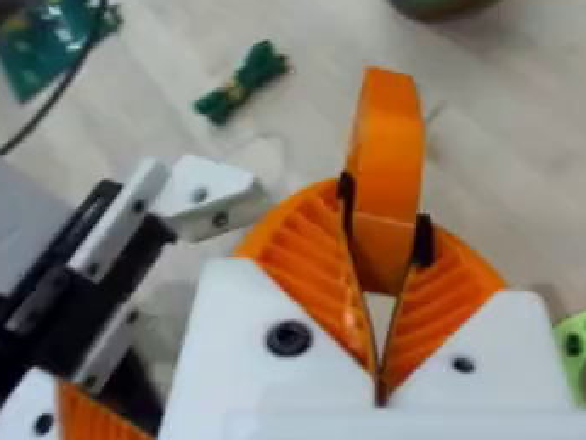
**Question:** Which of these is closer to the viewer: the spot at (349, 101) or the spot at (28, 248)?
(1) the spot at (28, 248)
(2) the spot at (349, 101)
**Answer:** 1

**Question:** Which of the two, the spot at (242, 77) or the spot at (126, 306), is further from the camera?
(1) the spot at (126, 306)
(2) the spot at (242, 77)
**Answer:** 2

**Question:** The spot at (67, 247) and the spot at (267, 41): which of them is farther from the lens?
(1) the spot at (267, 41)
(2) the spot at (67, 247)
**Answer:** 1

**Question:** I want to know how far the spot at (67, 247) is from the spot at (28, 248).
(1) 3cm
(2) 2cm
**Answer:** 2

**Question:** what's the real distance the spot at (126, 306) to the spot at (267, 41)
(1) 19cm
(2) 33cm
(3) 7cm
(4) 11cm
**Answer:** 2

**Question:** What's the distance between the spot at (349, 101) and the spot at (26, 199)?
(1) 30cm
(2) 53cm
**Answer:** 1

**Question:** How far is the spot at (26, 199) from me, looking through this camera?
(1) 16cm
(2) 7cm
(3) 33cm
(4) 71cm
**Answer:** 3

